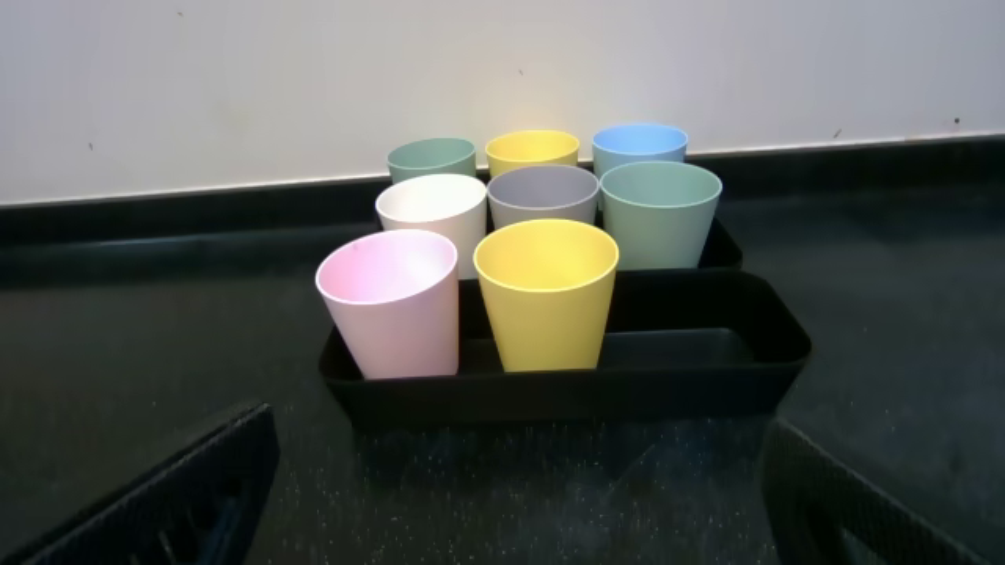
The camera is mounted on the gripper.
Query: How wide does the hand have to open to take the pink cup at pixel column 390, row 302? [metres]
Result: Roughly 0.067 metres
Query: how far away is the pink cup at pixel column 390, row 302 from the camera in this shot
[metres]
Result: Roughly 0.242 metres
